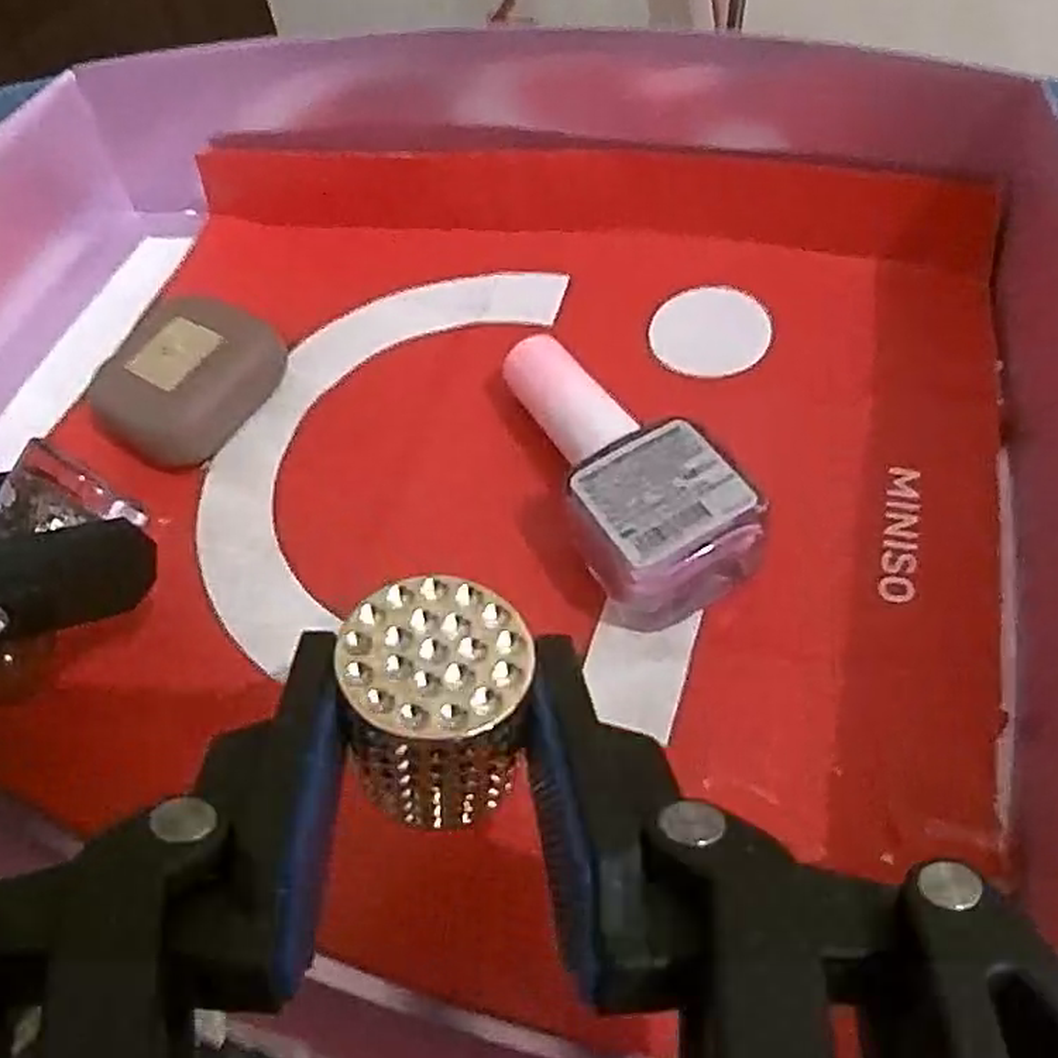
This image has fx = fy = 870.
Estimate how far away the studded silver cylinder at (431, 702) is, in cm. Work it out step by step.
Actual span ≈ 2.2 cm
Endpoints: (342, 702), (524, 702)
Span in the image = 524 - 342 = 182 px
Distance from the camera = focal length × actual span / span in the image = 870 × 2.2 / 182 = 10.5 cm
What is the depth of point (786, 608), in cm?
16.3
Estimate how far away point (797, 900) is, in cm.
6.4
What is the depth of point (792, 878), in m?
0.07
